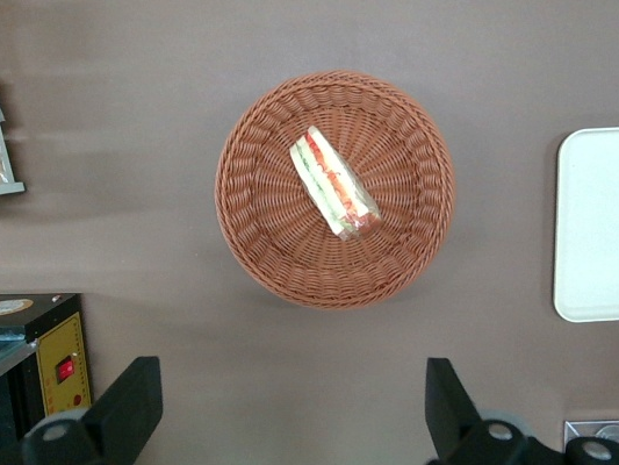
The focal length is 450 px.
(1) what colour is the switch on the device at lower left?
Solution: The switch is red.
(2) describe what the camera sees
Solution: A wrapped sandwich sits in a round wicker basket on a grey surface, with a white tray at the right, a black and yellow device at the lower left and dark gripper fingers along the bottom edge.
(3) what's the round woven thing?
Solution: It's a wicker basket.
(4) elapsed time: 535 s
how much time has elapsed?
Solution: 535 s
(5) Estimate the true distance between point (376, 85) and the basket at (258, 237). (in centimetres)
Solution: 24.5 centimetres
